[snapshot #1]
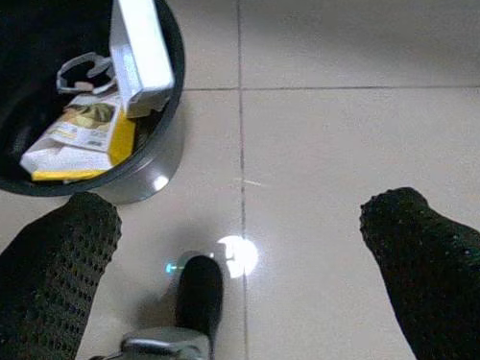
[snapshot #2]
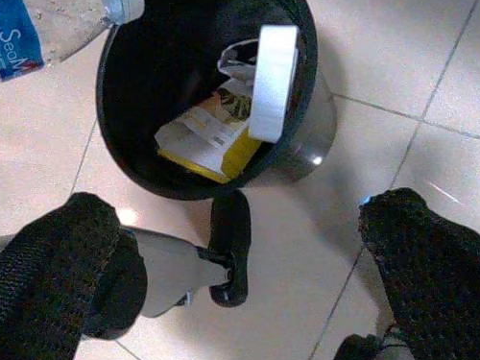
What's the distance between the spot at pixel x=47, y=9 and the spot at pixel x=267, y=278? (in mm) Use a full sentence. Taking depth into account, the spot at pixel x=47, y=9 and the spot at pixel x=267, y=278 are 502 mm apart.
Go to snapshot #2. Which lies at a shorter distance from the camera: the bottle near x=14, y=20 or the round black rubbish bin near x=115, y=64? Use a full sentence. When the bottle near x=14, y=20 and the round black rubbish bin near x=115, y=64 are compared by distance to the camera, the closer is the bottle.
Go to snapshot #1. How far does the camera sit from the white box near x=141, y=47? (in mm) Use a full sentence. The distance from the camera to the white box near x=141, y=47 is 365 mm.
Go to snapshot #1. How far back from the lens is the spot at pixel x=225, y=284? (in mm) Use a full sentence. The estimated depth of the spot at pixel x=225, y=284 from the camera is 601 mm.
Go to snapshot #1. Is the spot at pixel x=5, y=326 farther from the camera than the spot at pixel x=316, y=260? no
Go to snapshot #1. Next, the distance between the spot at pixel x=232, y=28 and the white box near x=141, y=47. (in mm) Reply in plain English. Straight-line distance, the spot at pixel x=232, y=28 to the white box near x=141, y=47: 334 mm.
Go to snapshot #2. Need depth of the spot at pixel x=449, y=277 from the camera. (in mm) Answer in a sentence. The distance between the camera and the spot at pixel x=449, y=277 comes out to 73 mm.
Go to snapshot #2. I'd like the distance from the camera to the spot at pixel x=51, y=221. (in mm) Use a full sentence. The distance between the lens and the spot at pixel x=51, y=221 is 81 mm.
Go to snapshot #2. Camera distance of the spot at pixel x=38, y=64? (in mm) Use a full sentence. From the lens, the spot at pixel x=38, y=64 is about 201 mm away.
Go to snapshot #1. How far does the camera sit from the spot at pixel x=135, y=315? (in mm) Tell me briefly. The spot at pixel x=135, y=315 sits 583 mm from the camera.
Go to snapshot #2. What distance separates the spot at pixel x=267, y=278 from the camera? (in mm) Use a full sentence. The distance from the camera to the spot at pixel x=267, y=278 is 608 mm.
